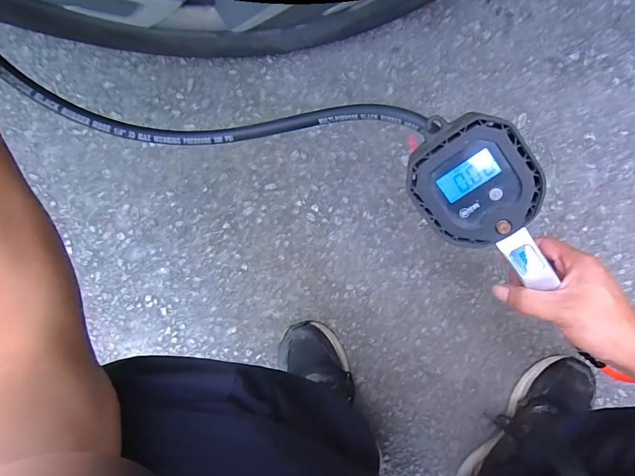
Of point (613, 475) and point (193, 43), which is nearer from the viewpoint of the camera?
point (613, 475)

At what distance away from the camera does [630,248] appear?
1.784 feet

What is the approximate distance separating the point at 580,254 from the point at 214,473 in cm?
33.9

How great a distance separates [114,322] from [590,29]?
87.4cm

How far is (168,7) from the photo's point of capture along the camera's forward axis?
43.8 cm

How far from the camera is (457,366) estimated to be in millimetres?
587

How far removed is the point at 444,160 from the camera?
283 millimetres

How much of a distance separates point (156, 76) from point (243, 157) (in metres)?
0.188

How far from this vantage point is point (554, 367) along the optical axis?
21.31 inches

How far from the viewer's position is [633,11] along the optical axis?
0.518 meters

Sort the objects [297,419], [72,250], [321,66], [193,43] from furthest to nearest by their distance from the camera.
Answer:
1. [72,250]
2. [321,66]
3. [193,43]
4. [297,419]

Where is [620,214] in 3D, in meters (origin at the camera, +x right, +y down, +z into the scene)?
(0.457, -0.035, 0.540)

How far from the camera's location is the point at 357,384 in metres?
0.610

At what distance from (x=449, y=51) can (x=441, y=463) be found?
65.4 centimetres

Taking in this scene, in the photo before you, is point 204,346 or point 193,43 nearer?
point 193,43

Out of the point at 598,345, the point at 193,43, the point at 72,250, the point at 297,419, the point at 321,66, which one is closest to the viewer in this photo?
the point at 598,345

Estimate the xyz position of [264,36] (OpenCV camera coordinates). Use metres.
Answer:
(-0.072, -0.274, 0.514)

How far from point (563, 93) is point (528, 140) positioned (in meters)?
0.083

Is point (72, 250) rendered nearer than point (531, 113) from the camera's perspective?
No

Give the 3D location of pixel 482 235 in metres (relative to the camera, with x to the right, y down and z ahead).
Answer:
(0.135, -0.002, 0.297)

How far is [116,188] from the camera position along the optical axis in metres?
0.634

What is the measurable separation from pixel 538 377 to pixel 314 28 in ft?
1.964

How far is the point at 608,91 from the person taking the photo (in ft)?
1.734
